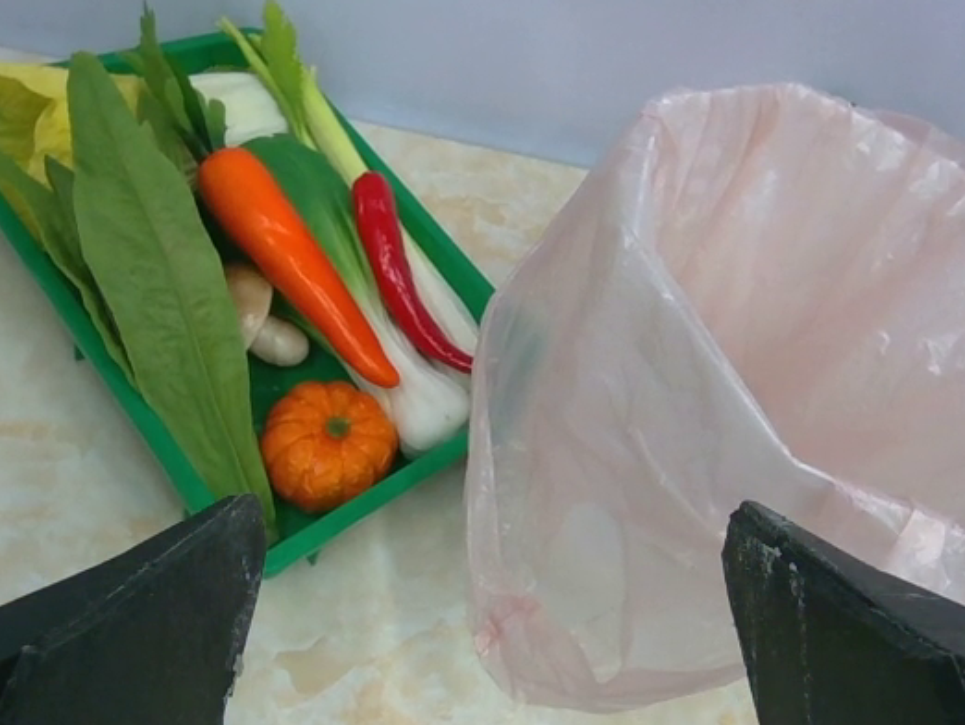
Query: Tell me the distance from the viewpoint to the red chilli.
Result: 0.507 m
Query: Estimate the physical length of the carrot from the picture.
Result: 0.174 m
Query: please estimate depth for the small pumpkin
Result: 0.453 m
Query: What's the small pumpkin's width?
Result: 0.075 m
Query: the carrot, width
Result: 0.034 m
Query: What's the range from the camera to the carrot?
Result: 0.462 m
